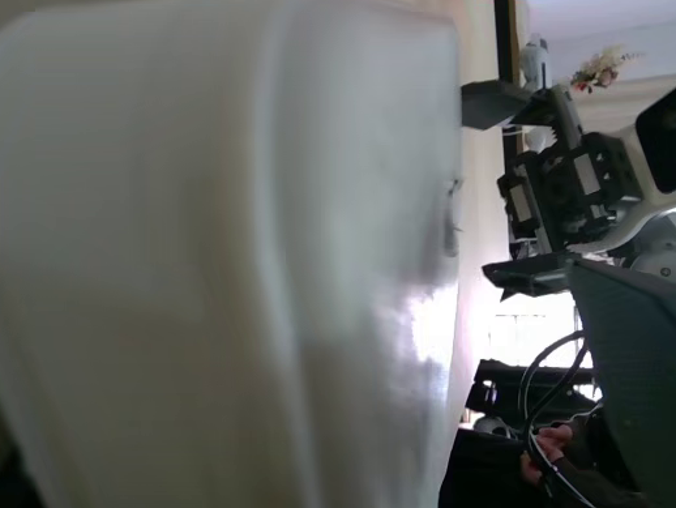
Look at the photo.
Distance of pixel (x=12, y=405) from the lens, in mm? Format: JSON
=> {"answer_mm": 69}
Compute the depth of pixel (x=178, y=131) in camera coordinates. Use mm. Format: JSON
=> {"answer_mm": 78}
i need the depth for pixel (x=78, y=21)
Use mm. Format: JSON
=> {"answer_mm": 77}
